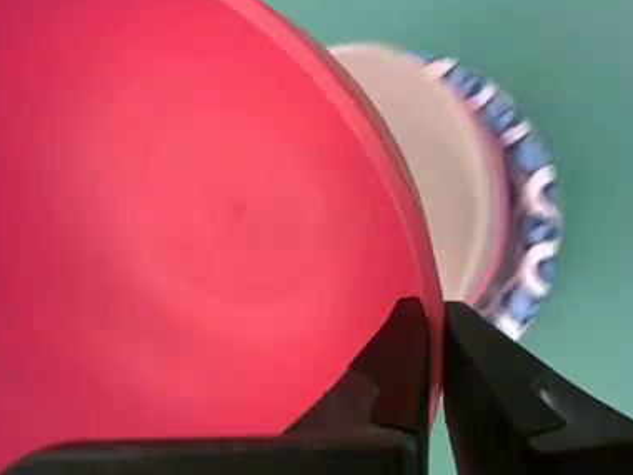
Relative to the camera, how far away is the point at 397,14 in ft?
1.162

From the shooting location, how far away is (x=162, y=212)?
157 millimetres

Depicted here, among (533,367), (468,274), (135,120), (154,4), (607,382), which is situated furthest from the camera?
(607,382)

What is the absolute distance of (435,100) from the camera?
0.232 metres

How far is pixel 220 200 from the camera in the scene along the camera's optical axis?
0.494 ft

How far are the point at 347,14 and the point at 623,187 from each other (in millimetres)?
216

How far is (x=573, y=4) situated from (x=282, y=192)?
0.251 metres

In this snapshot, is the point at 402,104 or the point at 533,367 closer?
the point at 533,367

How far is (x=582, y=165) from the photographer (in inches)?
11.49

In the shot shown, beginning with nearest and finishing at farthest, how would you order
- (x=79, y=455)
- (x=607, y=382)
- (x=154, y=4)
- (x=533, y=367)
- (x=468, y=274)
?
(x=79, y=455), (x=533, y=367), (x=154, y=4), (x=468, y=274), (x=607, y=382)

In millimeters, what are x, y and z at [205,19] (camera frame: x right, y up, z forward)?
(-24, 47, 120)

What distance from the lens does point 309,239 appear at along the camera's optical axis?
0.143 metres

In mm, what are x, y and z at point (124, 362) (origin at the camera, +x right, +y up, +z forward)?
(-53, -35, 159)

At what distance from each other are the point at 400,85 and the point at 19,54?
0.153 meters

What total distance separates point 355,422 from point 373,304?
0.226 ft

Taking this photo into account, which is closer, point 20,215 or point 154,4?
point 154,4

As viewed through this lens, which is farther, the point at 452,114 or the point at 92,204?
the point at 452,114

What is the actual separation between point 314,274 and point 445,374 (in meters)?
0.060

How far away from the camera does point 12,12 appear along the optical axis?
12.4 centimetres

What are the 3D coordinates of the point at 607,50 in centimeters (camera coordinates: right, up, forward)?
(16.4, 10.6, 28.5)

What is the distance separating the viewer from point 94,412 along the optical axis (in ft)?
0.504

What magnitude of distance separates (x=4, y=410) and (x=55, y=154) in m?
0.068

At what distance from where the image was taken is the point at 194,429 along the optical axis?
14.9 cm
